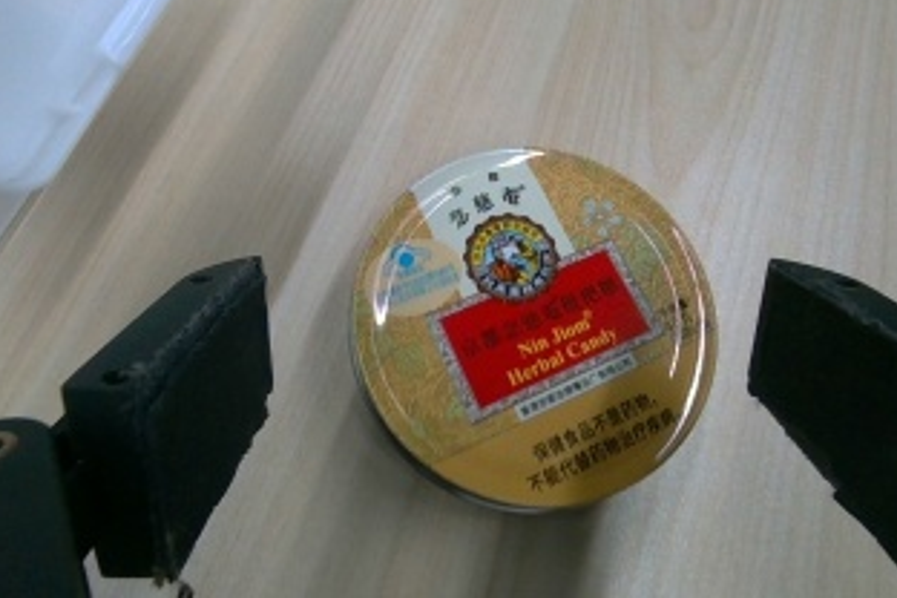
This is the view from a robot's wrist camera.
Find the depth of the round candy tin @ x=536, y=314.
0.118 m

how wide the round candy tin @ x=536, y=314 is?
0.068 m

